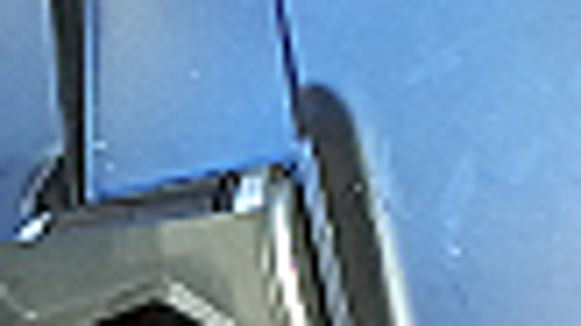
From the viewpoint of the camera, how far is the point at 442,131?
15.64 inches

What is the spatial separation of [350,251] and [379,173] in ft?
0.17

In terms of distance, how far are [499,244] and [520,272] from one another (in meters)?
0.02

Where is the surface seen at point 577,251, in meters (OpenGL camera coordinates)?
(0.158, -0.050, -0.366)

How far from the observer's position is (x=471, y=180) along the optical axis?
38.8 cm

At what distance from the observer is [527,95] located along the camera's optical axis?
1.276 ft

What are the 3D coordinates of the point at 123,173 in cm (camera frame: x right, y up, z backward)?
(-13.2, -0.9, -47.9)

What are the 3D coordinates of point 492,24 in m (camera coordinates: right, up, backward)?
(0.123, 0.085, -0.402)

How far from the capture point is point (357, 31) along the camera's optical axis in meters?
0.42

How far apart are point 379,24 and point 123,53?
0.22 metres

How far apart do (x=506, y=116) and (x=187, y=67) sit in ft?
0.78

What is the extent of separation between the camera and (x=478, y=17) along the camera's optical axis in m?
0.41

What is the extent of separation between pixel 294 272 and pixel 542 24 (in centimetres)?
21.0

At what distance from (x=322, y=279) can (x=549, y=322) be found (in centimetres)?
12.7

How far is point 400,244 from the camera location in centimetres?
38.9

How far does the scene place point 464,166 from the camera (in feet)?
1.28

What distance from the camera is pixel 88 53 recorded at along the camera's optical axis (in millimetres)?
521

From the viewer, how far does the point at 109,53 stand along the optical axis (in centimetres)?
51.6
